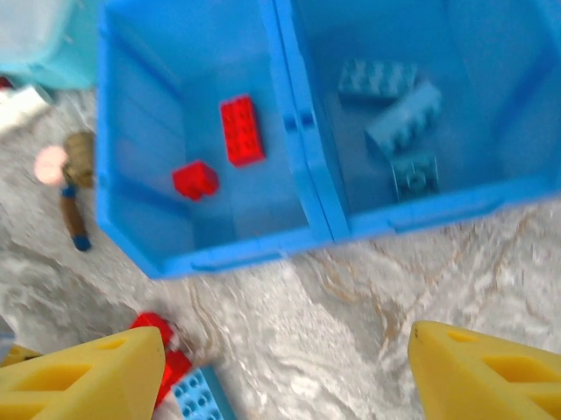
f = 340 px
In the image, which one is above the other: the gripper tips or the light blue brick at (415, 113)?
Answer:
In the image, the light blue brick at (415, 113) is above the gripper tips.
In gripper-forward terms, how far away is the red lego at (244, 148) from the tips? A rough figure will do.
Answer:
Approximately 10 inches.
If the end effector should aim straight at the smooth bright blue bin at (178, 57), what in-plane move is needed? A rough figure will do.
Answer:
4 inches left and 3 inches up.
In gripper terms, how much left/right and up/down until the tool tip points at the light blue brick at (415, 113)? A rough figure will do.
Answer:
4 inches right and 1 inch up.
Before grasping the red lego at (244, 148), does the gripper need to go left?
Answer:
Yes.
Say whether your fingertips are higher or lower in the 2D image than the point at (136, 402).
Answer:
In the 2D image, the fingertips appear higher than the point at (136, 402).
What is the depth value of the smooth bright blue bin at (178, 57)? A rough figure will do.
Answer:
Approximately 14 inches.
